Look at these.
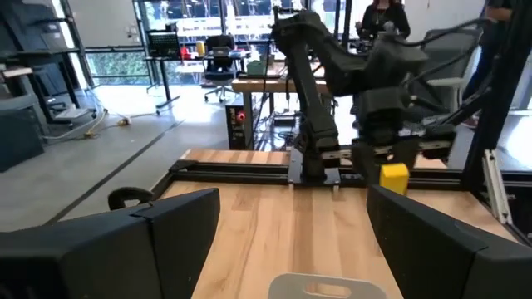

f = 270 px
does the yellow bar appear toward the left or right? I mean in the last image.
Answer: Right.
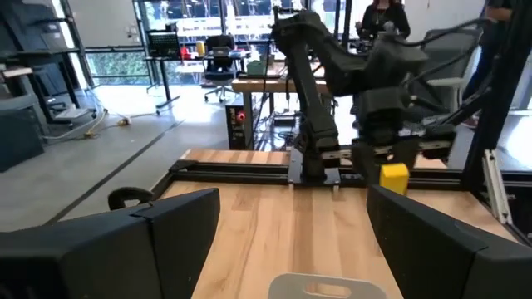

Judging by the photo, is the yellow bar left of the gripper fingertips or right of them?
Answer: Right.
